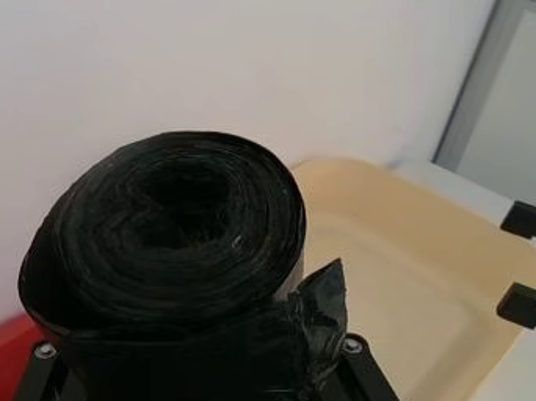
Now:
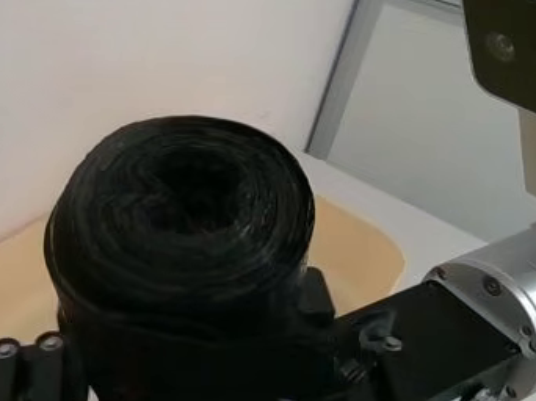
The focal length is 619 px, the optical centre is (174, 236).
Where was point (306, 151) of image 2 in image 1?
[434, 162]
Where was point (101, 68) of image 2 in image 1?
[251, 78]
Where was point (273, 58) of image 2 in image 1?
[408, 69]
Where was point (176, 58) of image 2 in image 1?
[318, 69]
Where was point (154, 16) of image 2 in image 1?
[302, 28]
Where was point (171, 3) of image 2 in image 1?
[319, 16]
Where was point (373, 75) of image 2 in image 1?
[510, 86]
